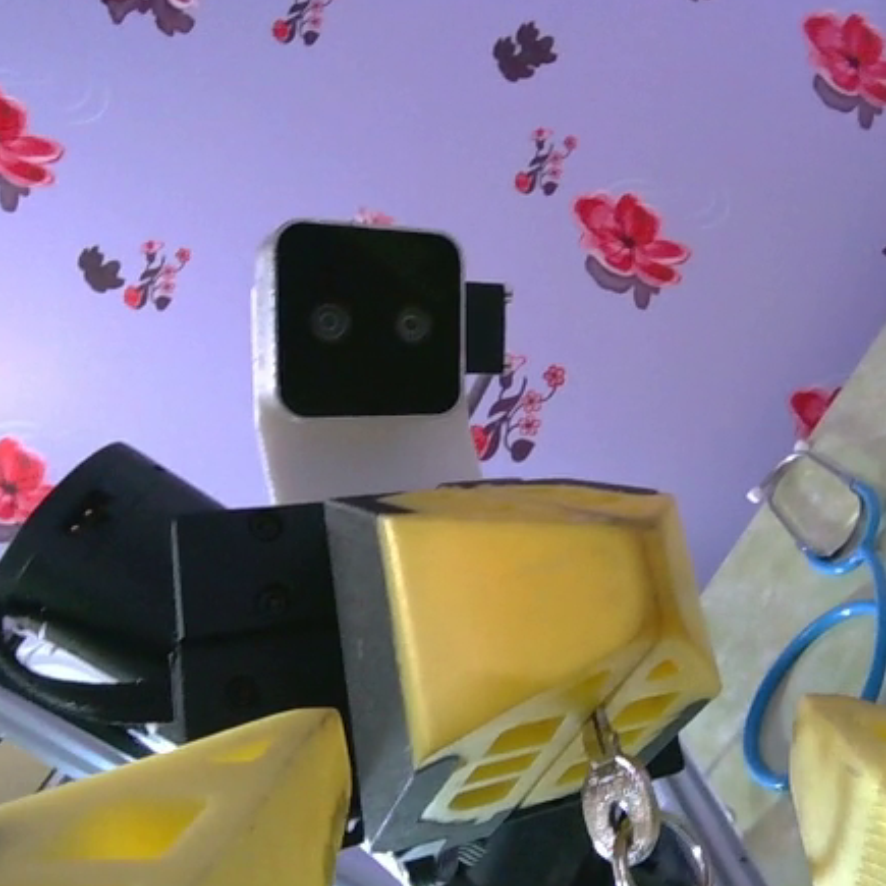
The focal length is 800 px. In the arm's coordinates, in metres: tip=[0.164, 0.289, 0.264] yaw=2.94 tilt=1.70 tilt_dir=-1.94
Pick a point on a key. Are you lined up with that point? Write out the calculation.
Key: at (618, 795)
Going straight down, the gripper lands at: (568, 739)
Offset right in the image ≈ -0.008 m, after correcting for the viewing angle (in raw pixels, the point is right of the landing spot)
Offset up in the image ≈ 0.012 m, after correcting for the viewing angle (in raw pixels, the point is below the landing spot)
Image right, in the arm's axes = (cos(yaw), sin(yaw)) = (cos(2.94), sin(2.94)) = (-0.980, 0.200)
Image up, in the arm's axes = (-sin(yaw), cos(yaw)) = (-0.200, -0.980)
Move = offset right · image right + offset up · image up = -0.008 · (-0.980, 0.200) + 0.012 · (-0.200, -0.980) = (0.005, -0.013) m
Target = tip + move = (0.164, 0.289) + (0.005, -0.013) = (0.169, 0.276) m
Length of the move = √(0.005² + (-0.013)²) = 0.014 m
Lined up (within 0.02 m)? 0.014 < 0.02, so yes
